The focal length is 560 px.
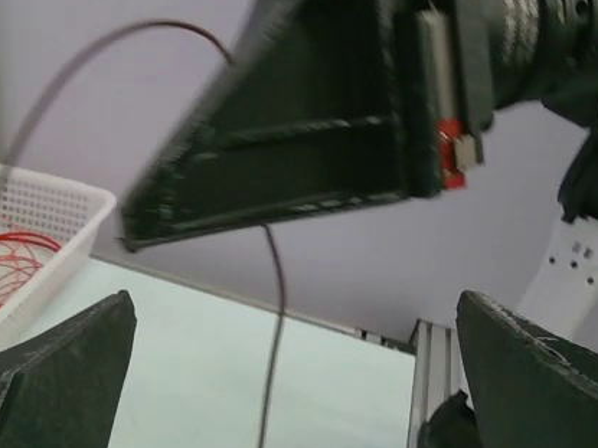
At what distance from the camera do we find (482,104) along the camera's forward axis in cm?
16.0

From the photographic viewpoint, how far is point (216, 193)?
0.156 metres

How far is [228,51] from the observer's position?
752mm

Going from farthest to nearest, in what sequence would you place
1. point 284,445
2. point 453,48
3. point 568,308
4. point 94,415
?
point 284,445 → point 568,308 → point 453,48 → point 94,415

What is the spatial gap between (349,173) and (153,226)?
5.9cm

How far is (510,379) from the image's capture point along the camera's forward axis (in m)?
0.111

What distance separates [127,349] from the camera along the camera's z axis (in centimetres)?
14.1

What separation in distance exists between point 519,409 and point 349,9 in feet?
0.383

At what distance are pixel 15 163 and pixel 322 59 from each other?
880 mm

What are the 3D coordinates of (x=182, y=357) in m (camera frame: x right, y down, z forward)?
(-0.148, 0.170, 0.709)

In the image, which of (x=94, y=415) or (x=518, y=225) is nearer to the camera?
(x=94, y=415)

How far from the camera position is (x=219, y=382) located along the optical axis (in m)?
0.685

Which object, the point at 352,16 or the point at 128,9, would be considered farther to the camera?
the point at 128,9

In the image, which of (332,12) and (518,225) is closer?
(332,12)

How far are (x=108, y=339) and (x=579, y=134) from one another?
0.704 metres

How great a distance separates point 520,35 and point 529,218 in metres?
0.630

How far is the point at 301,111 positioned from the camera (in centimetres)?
16.3

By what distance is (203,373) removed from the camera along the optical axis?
69.3cm

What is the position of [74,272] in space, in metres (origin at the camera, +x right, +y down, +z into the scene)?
(-0.316, 0.069, 0.789)

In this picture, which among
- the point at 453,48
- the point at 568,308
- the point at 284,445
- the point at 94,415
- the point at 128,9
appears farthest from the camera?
the point at 128,9

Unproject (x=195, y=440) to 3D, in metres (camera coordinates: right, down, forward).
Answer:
(-0.113, 0.235, 0.604)

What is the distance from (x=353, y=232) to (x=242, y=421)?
31.7cm

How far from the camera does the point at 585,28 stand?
0.190 m
